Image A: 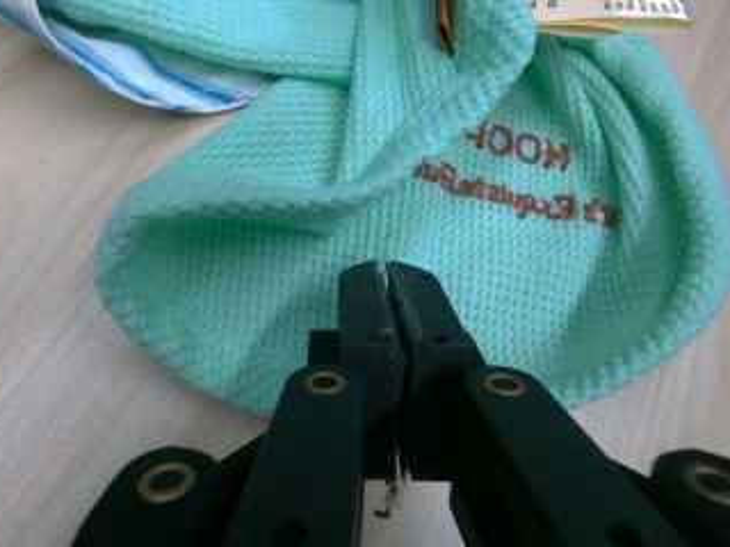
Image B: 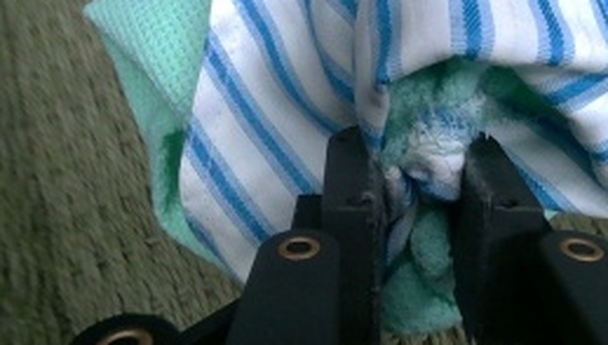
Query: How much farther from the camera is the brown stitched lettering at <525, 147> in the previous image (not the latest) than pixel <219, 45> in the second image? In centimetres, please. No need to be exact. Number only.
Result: 3
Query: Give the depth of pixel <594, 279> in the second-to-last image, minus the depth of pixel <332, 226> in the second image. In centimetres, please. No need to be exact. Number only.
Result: 5
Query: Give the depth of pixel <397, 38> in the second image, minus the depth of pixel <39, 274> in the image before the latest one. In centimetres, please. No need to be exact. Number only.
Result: -3
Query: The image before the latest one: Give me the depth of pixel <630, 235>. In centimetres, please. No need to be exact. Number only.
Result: 13
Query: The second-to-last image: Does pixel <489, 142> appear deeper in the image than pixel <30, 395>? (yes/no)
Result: yes
